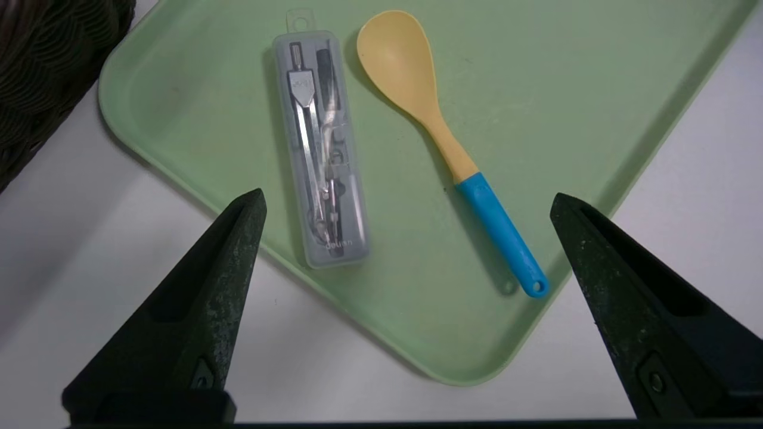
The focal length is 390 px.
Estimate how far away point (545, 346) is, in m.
0.229
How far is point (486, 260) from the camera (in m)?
0.225
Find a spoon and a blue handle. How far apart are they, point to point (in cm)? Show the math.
Spoon: pixel (393, 43), depth ≈ 21.6 cm
Blue handle: pixel (475, 189), depth ≈ 21.1 cm
Gap in the image plane ≈ 9.4 cm
Depth gap = 21.6 - 21.1 = 0.5 cm
Total distance = sqrt(gap in the image plane^2 + depth gap^2) = sqrt(9.4^2 + 0.5^2) = 9.4 cm
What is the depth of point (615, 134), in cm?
23.8
